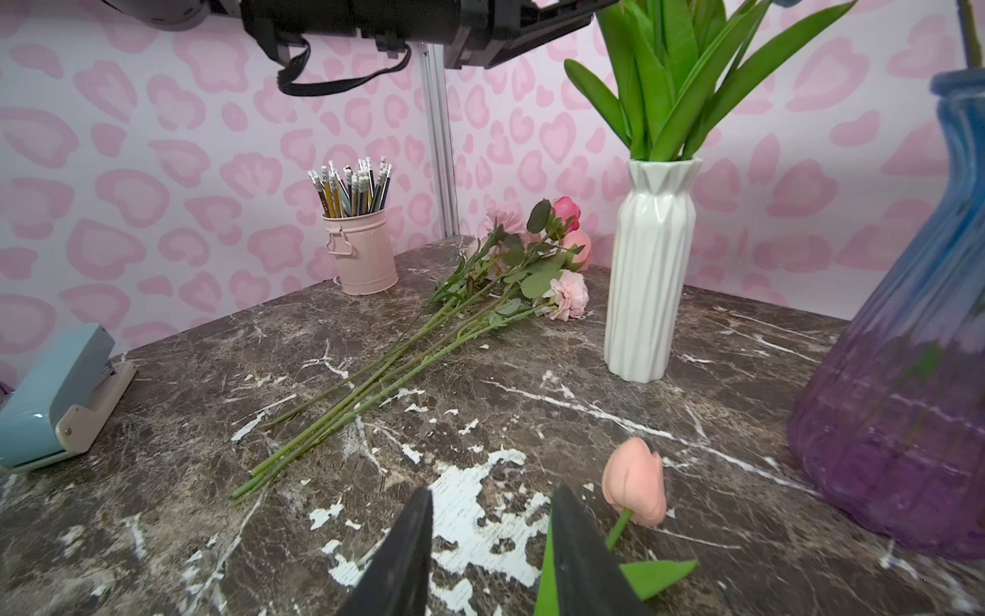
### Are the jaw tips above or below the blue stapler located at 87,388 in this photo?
Below

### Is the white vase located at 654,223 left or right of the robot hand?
Right

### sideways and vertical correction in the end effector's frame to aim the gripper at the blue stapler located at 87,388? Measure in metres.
Left 0.38 metres / down 0.12 metres

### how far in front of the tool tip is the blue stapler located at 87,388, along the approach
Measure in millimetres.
~194 millimetres

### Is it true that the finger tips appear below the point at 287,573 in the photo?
No

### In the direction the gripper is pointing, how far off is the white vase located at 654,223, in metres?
~0.20 metres

